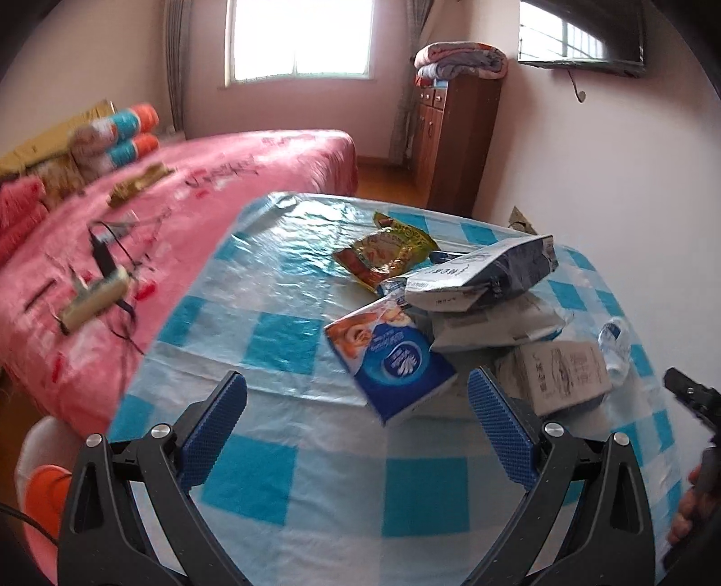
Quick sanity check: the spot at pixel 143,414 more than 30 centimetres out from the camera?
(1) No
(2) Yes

1

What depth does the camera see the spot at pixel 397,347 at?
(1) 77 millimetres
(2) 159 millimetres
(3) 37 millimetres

2

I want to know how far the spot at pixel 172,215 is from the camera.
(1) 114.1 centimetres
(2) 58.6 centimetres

2

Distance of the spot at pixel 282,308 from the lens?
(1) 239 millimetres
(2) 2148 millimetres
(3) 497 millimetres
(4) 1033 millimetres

1

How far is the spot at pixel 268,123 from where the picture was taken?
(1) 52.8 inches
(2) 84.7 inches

2

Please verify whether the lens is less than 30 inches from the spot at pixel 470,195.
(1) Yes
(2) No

2

